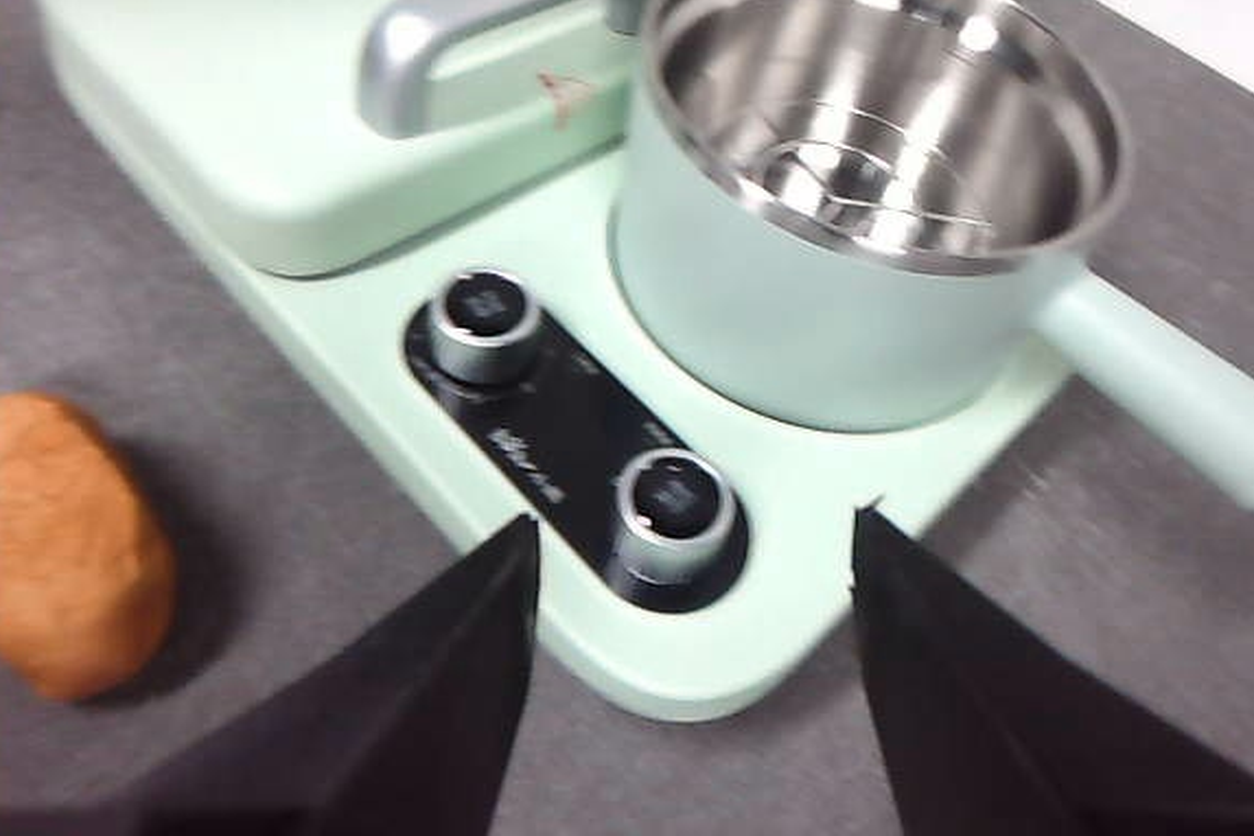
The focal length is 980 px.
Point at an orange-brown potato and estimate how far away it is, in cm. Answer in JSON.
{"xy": [75, 600], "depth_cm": 26.0}
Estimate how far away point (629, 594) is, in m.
0.27
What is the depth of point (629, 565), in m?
0.28
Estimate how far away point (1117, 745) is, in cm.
7.2
